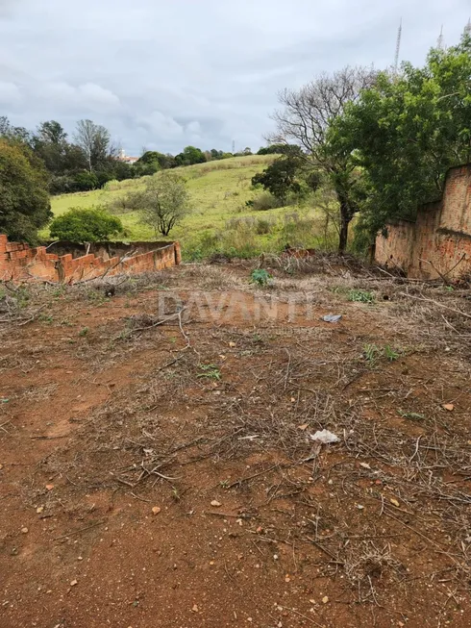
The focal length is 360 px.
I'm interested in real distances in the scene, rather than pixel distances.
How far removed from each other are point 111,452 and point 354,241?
504 inches

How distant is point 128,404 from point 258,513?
143cm

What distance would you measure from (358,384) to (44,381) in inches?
111

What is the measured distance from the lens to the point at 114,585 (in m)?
1.61

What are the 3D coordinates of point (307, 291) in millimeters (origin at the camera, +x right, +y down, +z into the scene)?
(1277, -394, 6492)

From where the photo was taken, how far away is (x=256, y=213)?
2147 cm

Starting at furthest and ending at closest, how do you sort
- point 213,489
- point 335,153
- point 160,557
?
point 335,153 → point 213,489 → point 160,557

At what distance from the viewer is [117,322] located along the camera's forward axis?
4.77 meters

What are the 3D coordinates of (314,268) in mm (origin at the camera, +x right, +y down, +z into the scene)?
(2059, -1173, 9453)

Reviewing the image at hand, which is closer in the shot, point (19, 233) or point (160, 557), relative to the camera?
point (160, 557)

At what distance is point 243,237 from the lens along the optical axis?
1500cm

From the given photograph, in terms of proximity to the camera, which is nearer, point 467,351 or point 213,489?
point 213,489

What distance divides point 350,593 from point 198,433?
1.31 metres

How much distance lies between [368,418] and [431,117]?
265 inches

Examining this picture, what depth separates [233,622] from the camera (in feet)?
4.82

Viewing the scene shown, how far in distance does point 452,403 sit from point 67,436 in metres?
2.87

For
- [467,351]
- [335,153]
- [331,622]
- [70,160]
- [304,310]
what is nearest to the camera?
[331,622]

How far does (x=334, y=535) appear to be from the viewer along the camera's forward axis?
1787mm

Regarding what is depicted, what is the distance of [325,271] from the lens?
9.36m

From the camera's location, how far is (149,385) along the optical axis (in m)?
3.18

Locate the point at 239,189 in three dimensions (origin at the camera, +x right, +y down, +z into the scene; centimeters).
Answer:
(34, -977, 2867)

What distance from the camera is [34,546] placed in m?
1.80

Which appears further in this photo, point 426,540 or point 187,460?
point 187,460
